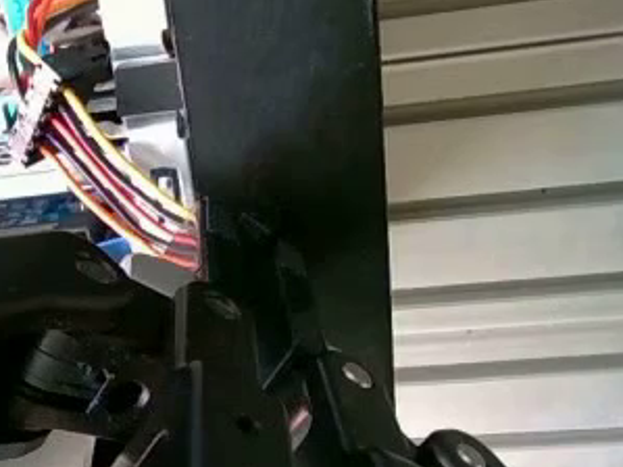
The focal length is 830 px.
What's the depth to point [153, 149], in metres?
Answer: 0.161 m.
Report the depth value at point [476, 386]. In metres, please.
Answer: 0.386 m.
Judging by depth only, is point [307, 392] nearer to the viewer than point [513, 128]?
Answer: Yep.
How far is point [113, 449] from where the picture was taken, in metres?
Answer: 0.111 m.
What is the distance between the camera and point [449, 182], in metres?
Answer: 0.348 m.
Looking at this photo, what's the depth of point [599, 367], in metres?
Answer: 0.383 m.
